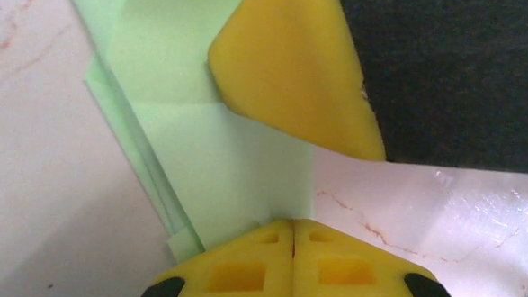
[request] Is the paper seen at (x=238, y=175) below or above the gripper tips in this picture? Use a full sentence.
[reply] The paper seen at (x=238, y=175) appears above the gripper tips in the picture.
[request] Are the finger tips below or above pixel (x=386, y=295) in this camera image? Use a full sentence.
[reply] The finger tips appear above pixel (x=386, y=295) in the camera image.
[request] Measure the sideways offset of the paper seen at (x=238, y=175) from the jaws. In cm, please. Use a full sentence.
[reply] Compared with the fingertips, the paper seen at (x=238, y=175) sits off to the side by 1.4 centimeters to the left.
